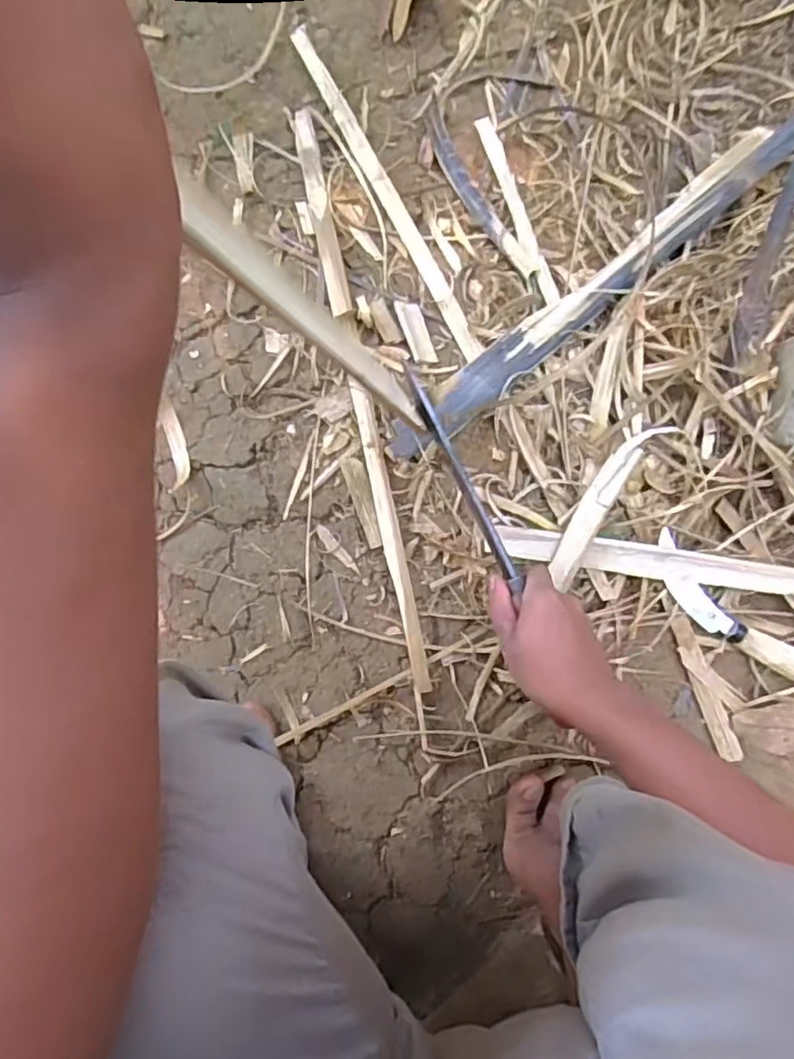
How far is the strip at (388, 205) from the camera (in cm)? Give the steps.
Edge pixels: (295, 29), (477, 357)
Actual size ~ 37.7 cm
Size in pixels = sqrt((477 - 295)**2 + (357 - 29)**2) = 375 px
Focal length ~ 630 px
Distance = focal length * actual size / size in pixels = 630 * 37.7 / 375 = 63.3 cm
